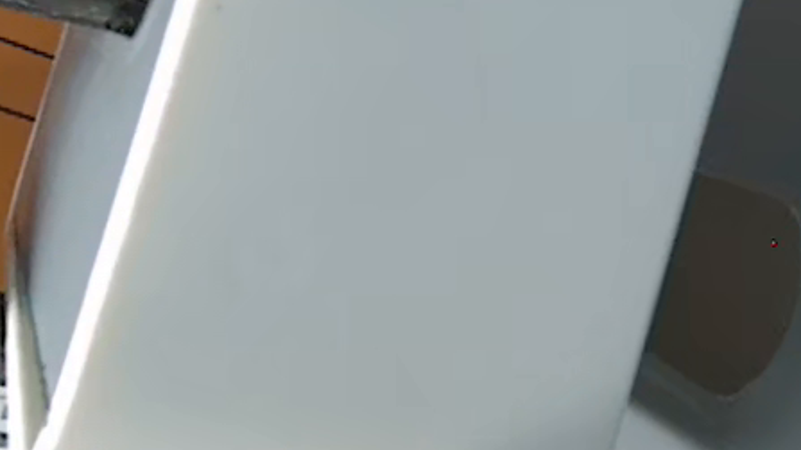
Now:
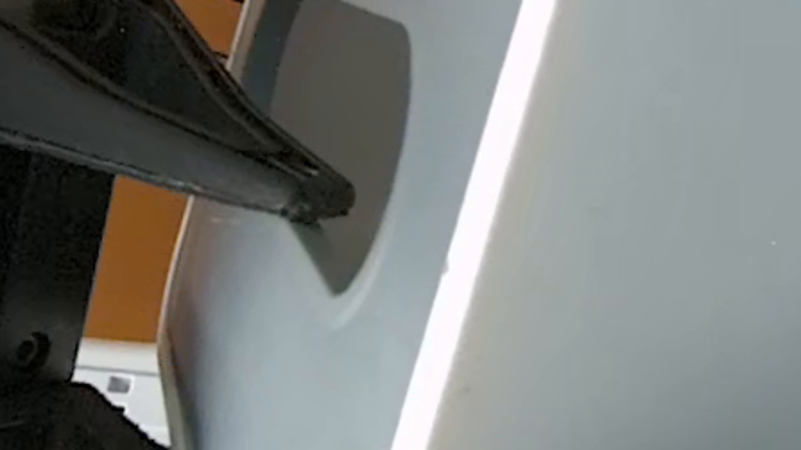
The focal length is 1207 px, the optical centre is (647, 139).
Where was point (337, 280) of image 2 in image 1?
moved
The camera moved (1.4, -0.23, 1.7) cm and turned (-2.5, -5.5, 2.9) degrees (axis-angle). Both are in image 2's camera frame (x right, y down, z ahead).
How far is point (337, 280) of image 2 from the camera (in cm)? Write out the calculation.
Same point in image 1: it moved, so can't triangulate
Depth ~ 16.9 cm
